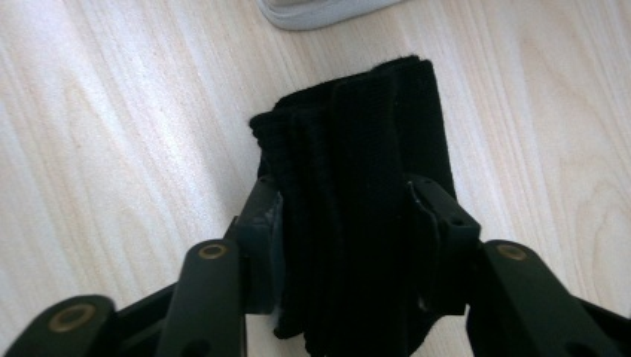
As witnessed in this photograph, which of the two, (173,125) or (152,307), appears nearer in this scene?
(152,307)

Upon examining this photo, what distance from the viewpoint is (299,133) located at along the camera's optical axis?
88mm

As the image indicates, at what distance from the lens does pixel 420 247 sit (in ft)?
0.269

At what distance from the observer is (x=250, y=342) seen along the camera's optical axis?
0.126 metres

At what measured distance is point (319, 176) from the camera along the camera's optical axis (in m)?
0.088

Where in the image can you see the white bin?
[320,14]

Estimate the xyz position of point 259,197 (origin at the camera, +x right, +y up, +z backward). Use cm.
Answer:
(-1.5, -0.5, -8.7)

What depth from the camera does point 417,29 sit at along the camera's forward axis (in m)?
0.132

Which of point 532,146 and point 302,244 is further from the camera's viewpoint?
point 532,146

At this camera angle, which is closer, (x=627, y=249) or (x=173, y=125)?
(x=173, y=125)

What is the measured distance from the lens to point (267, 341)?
0.127 m

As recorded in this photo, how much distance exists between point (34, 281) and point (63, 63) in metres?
0.078

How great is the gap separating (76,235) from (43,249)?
12 millimetres

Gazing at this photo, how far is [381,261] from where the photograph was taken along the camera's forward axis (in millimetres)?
89

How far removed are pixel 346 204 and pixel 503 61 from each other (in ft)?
0.346

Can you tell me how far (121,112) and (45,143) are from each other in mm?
28

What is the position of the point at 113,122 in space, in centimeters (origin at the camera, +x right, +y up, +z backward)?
(-7.3, 2.1, -11.6)

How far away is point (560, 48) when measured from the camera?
14.2cm
